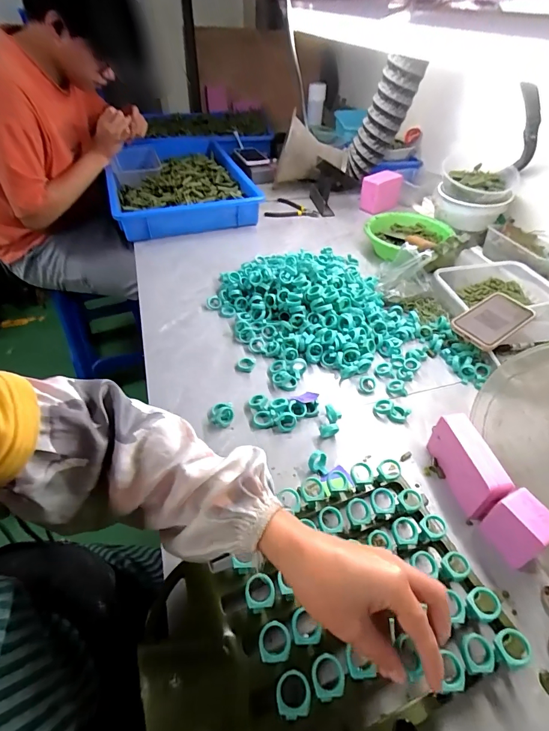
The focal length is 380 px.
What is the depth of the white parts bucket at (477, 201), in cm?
90.6
